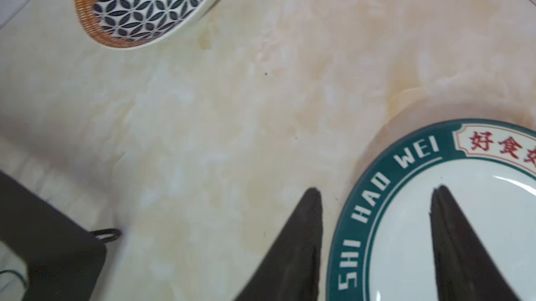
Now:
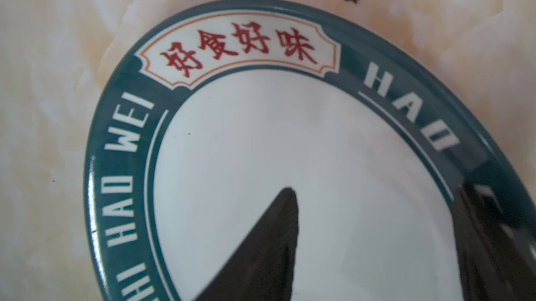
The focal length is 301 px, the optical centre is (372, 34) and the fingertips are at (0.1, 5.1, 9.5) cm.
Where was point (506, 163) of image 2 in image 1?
out of view
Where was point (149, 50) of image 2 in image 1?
[471, 127]
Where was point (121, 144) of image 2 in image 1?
[401, 159]
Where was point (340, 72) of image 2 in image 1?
out of view
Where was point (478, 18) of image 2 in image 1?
out of view
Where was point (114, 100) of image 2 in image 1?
[422, 136]
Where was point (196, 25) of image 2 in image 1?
[512, 134]
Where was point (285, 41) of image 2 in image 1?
out of view
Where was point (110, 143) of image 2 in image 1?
[397, 155]
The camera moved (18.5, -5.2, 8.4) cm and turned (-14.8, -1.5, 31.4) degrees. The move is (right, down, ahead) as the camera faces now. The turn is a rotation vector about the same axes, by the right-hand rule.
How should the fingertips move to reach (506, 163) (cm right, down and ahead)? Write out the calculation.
In image 1: out of view, so can't triangulate
Estimated depth ≈ 8.6 cm
Right of the camera ≈ 3.8 cm
Down from the camera ≈ 3.5 cm
Offset = (right, down, depth) - fingertips = (3.8, 3.5, 8.6) - (0.1, 5.1, 9.5) = (3.7, -1.6, -0.9) cm
Between the fingers? no
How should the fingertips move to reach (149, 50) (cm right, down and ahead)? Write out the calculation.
In image 1: (471, 127)
Lens distortion: small
Corrected for the turn = (471, 127) rotated by (14.8, 1.5, -31.4) degrees = (490, -15)
Shift in x = 490 - 149 = 341 px
Pixels from centre = 490 - 372 = 118 px
Depth = (focal length * move right - pixels from centre * move ahead) / shift = (301 * 18.5 - 118 * 8.4) / 341 = (5568.5 - 991.2) / 341 = 4577.3 / 341 = 13.4 cm
Right of the camera = (x - centre x) * depth / focal length = (149 - 372) * 13.4 / 301 = -9.9 cm
Down from the camera = (y - centre y) * depth / focal length = (50 - 34) * 13.4 / 301 = 0.7 cm
Offset = (right, down, depth) - fingertips = (-9.9, 0.7, 13.4) - (0.1, 5.1, 9.5) = (-10.0, -4.4, 3.9) cm
Between the fingers? no
